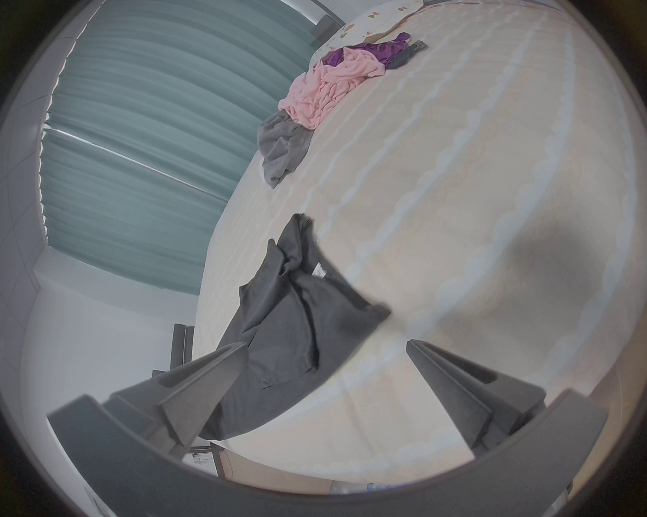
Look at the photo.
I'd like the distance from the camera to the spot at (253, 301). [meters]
About 0.276 m.
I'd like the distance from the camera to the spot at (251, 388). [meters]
About 0.217 m.
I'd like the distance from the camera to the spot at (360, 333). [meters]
About 0.130 m.
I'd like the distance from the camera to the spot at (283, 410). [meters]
About 0.167 m.
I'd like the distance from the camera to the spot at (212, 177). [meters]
About 1.314 m.
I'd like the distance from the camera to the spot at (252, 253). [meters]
About 0.386 m.
